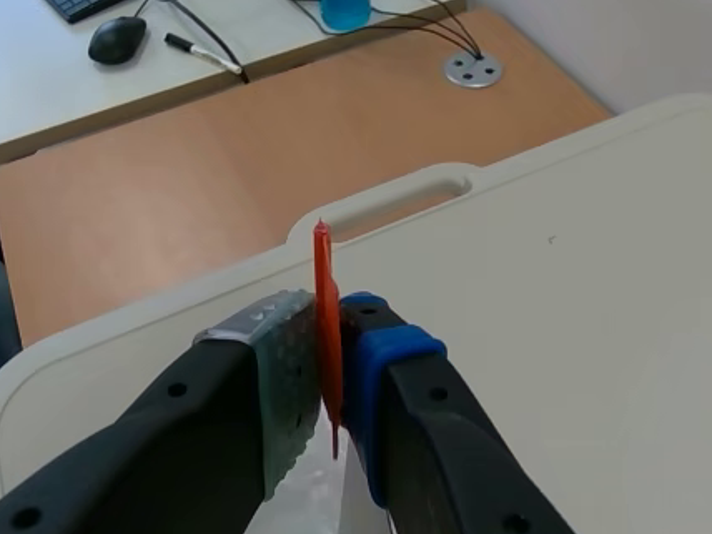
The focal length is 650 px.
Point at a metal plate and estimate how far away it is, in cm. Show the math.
Location: (468, 72)
Endpoints: (445, 69), (501, 69)
Apparent size = 501 - 445 = 56 px
Real size ≈ 7.3 cm
Depth = focal length × real size / apparent size = 650 × 7.3 / 56 = 84.7 cm
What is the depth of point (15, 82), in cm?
84.8
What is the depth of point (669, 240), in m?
0.39
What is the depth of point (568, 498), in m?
0.30
